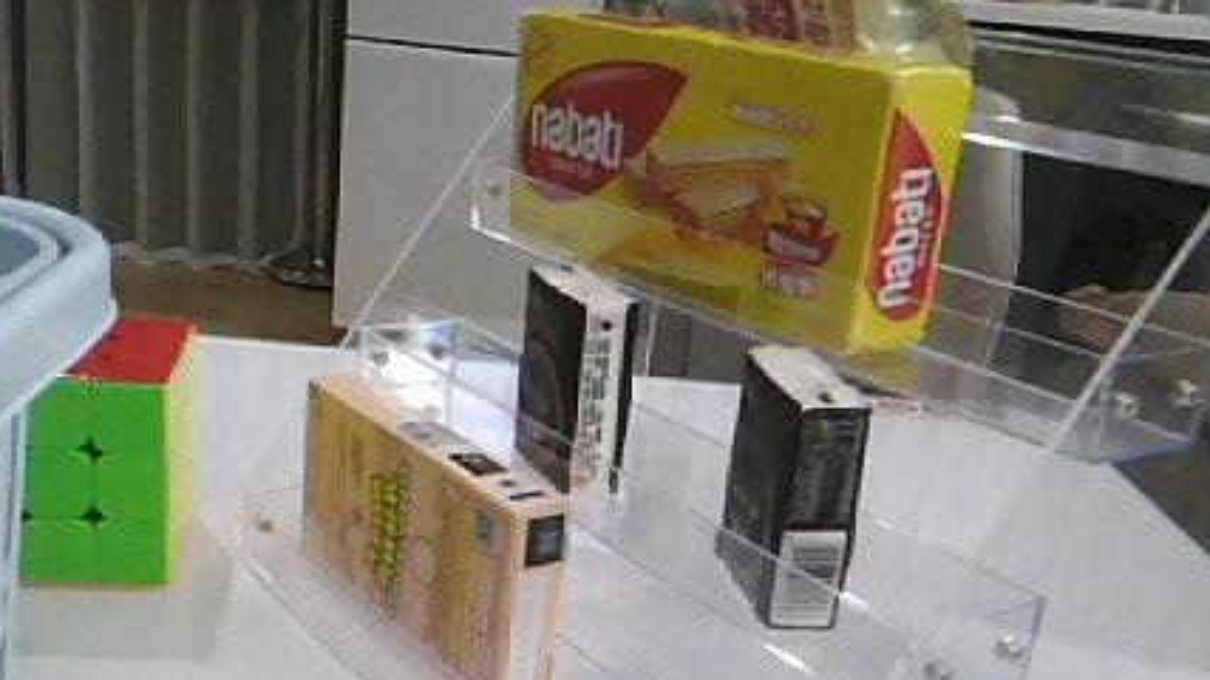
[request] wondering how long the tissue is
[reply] 82 mm
